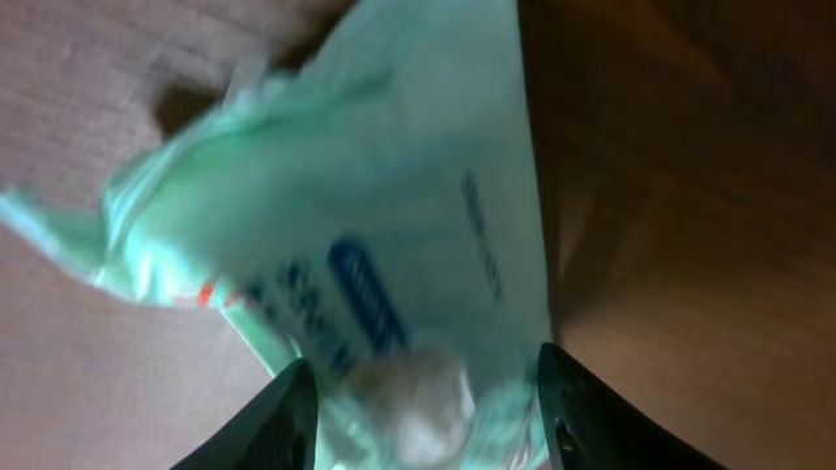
Tell me how far the end effector's fingertips are from the crinkled turquoise plastic packet. (Unit: centimeters) Number only.
4.4

